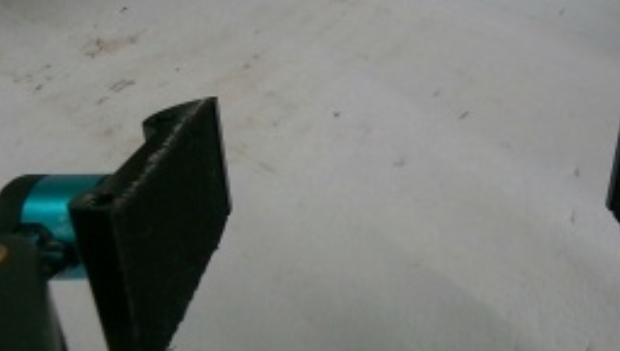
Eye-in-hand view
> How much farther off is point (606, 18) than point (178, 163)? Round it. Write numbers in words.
Twelve centimetres.
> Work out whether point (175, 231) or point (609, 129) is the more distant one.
Point (609, 129).
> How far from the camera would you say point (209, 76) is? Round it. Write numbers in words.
Twenty-one centimetres.
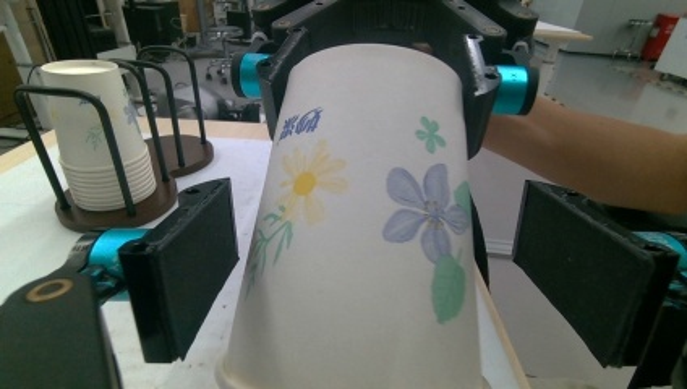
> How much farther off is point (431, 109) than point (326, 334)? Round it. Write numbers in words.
Two centimetres.
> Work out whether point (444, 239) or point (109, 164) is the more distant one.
Point (109, 164).
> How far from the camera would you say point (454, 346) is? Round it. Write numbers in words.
Eight centimetres.
